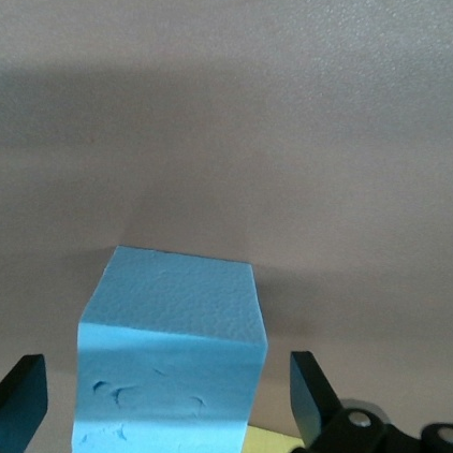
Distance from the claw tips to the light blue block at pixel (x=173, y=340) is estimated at 3.8 centimeters.
